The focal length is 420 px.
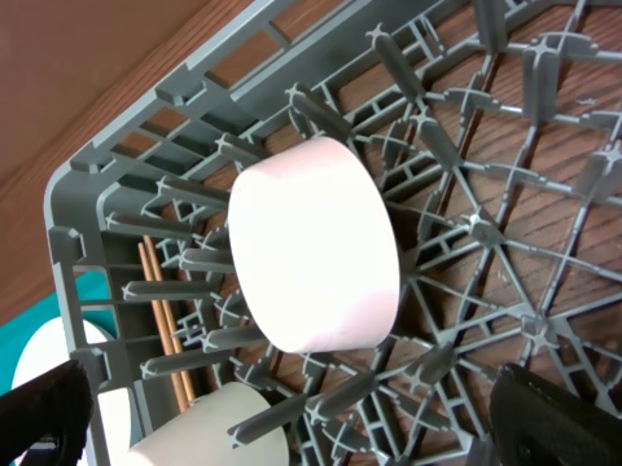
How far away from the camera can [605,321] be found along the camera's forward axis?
0.22 m

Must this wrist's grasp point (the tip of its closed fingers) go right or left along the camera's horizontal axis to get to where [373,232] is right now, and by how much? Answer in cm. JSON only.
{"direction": "right", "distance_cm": 3.4}

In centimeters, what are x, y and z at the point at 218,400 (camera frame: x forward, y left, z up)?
(27.1, 6.1, -11.0)

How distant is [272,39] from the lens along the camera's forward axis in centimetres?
25.6

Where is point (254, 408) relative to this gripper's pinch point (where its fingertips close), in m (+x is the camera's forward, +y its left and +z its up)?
(0.174, 0.031, -0.078)

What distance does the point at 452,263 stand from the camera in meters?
0.26

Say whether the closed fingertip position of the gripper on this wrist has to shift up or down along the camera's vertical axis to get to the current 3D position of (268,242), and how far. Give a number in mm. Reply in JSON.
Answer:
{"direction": "up", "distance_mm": 29}

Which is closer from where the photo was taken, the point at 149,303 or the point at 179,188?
the point at 179,188

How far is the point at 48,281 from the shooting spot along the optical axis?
18.38 inches

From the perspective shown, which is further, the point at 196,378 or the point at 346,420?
the point at 196,378

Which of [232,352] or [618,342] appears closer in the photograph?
[618,342]

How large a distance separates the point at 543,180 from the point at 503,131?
0.136 feet

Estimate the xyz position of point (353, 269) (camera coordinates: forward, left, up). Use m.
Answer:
(0.197, -0.019, -0.017)

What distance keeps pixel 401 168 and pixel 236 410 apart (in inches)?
7.35

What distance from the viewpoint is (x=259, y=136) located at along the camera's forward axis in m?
0.34

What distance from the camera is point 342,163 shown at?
0.660 ft

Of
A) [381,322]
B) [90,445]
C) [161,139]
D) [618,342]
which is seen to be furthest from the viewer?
[161,139]

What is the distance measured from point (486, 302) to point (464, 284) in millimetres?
17

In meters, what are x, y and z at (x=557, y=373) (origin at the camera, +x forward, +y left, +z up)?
(0.227, -0.130, -0.074)

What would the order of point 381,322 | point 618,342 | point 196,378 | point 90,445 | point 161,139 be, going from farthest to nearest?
point 196,378 > point 161,139 > point 90,445 > point 618,342 > point 381,322

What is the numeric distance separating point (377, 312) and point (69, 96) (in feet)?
1.39

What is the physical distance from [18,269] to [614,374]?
58.6 centimetres

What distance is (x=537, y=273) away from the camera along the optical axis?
0.24 metres

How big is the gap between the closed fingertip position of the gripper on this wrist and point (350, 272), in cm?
10.6

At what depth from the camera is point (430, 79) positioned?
280 mm

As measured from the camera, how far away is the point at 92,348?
286 mm

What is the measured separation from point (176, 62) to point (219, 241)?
7.88 inches
